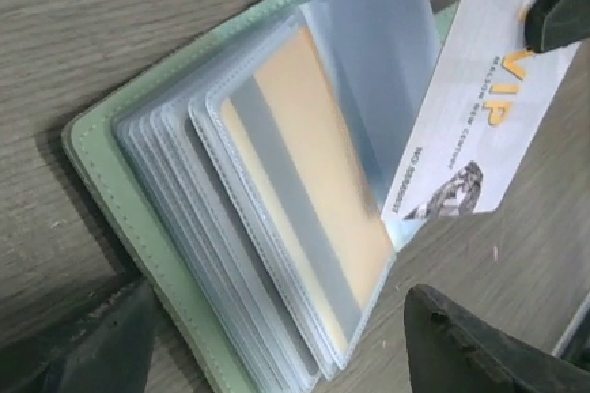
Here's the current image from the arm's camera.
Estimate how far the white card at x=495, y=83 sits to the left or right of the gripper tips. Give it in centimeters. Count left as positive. -6.6
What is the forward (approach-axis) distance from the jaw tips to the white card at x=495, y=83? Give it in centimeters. 6.5
